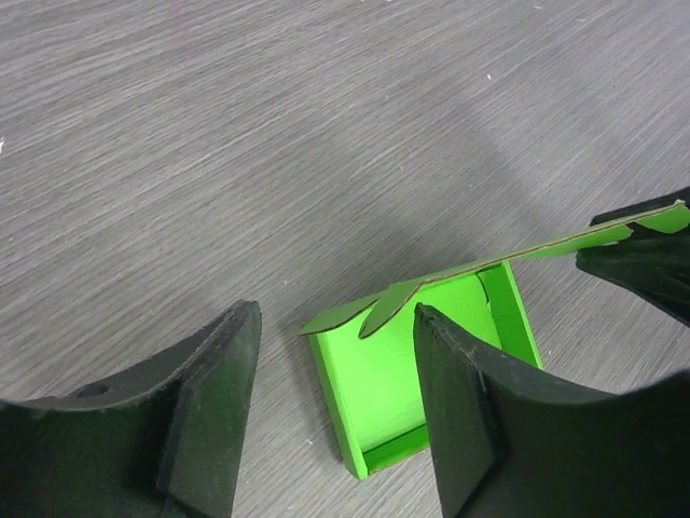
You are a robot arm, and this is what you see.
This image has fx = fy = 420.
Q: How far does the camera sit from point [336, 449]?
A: ~22.6cm.
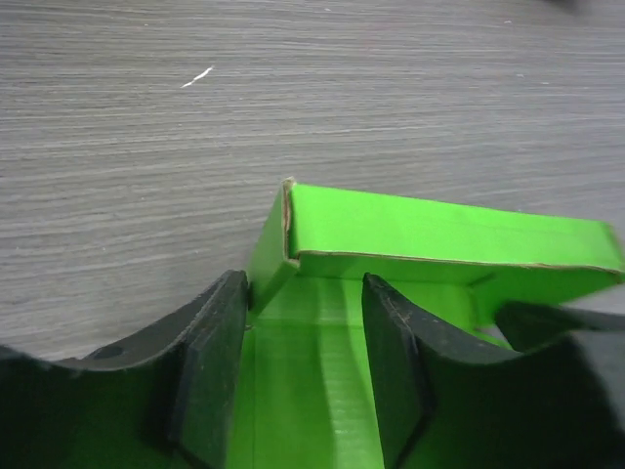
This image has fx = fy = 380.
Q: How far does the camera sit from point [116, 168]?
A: ~19.6cm.
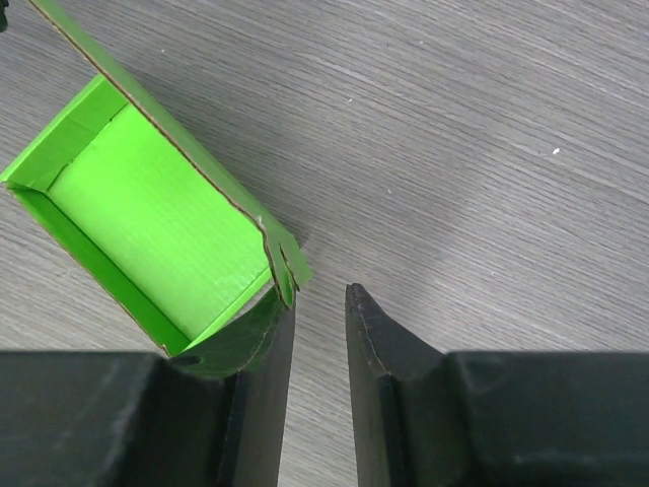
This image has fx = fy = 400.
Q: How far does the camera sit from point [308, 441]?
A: ~21.3cm.
